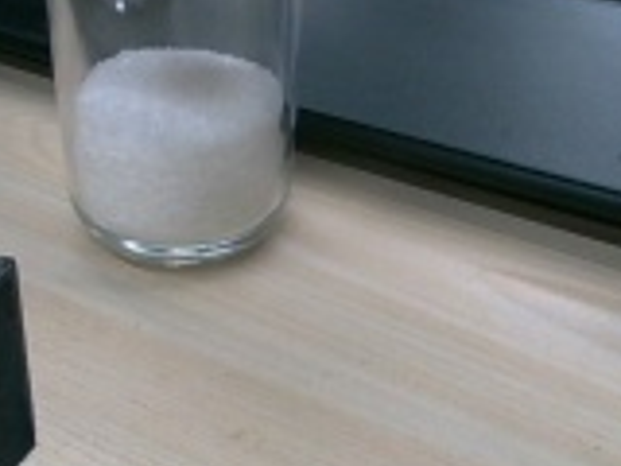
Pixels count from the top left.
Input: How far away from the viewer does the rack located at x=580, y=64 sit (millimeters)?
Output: ~320 millimeters.
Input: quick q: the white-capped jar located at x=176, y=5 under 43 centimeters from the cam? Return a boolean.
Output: True
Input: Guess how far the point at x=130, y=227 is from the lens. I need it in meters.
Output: ~0.209 meters.
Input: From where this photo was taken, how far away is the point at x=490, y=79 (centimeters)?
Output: ~30.6 centimeters.
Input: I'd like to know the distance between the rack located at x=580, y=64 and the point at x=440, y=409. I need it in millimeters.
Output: ~188 millimeters.
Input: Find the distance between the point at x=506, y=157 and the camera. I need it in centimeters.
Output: ~25.5 centimeters.
